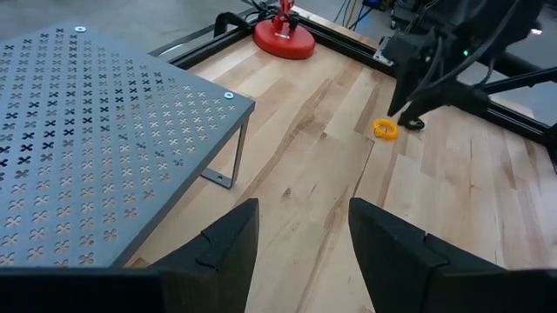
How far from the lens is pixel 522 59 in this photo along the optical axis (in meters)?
0.823

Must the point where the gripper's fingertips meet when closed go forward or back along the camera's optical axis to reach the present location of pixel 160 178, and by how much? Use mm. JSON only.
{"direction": "forward", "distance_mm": 78}

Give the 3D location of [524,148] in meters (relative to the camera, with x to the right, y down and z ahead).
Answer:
(0.530, -0.024, 0.607)

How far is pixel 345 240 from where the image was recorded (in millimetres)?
349

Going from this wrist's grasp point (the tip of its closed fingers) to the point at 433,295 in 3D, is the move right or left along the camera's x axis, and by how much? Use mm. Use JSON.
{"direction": "right", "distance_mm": 22}

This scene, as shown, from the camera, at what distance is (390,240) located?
2.96 inches

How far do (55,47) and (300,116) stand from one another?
0.343 m

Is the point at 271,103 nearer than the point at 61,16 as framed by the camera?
Yes

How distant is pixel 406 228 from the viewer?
0.079 m

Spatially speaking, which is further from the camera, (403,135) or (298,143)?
(403,135)

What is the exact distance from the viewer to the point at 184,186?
0.634 ft

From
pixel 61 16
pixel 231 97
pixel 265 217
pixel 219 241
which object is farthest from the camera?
pixel 61 16

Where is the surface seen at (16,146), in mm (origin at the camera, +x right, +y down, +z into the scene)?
(-171, -8, 181)

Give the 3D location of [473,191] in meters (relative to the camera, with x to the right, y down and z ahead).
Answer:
(0.324, 0.055, 0.469)

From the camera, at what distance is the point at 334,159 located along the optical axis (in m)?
0.443

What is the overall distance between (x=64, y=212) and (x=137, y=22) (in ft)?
8.573

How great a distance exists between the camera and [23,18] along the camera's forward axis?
1951mm

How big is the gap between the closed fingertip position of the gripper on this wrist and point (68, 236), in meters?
0.134

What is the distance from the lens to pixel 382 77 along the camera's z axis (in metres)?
0.674

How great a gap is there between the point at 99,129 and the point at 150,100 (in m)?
0.049

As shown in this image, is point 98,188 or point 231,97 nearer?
point 98,188

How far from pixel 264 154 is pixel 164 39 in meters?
2.190

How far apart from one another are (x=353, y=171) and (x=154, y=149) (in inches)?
12.16

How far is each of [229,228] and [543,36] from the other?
1.484 metres

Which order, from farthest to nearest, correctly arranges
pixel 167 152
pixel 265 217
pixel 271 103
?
pixel 271 103 > pixel 265 217 > pixel 167 152

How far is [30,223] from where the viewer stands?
0.496 feet

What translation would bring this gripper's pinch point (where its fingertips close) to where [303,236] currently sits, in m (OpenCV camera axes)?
(0.017, 0.074, 0.230)
